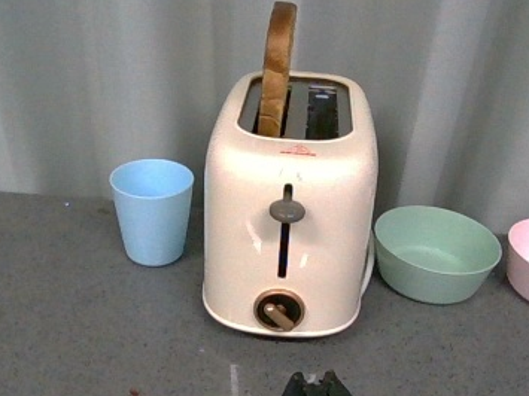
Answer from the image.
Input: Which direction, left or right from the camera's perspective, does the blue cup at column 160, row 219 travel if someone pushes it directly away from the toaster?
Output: left
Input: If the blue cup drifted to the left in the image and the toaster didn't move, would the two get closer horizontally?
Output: no
